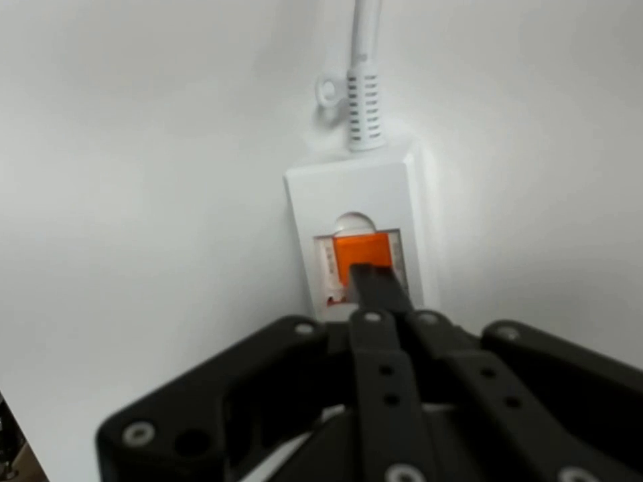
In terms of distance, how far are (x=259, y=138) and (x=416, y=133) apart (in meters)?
0.068

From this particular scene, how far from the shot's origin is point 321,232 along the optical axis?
7.21 inches

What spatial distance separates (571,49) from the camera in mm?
179

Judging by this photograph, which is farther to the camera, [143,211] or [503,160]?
[143,211]

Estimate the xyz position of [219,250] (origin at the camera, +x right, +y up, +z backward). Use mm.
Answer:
(-52, -5, -244)

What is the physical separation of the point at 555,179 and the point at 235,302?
6.13 inches

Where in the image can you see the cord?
(366, 33)

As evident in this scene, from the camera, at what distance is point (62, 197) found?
259 millimetres

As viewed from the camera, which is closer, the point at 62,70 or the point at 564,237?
the point at 564,237

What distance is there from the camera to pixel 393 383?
0.311ft

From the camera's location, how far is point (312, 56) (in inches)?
7.92

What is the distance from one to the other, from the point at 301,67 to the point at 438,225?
8.7cm

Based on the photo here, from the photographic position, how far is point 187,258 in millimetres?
251

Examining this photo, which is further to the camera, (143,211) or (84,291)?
(84,291)

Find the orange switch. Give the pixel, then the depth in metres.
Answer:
(362, 251), 0.182 metres

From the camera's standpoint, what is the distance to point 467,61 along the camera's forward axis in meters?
0.188

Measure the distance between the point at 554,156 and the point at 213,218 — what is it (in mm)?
149

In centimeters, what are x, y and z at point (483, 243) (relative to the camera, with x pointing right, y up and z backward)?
(6.7, -0.1, -20.9)

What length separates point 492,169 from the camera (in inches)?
7.82
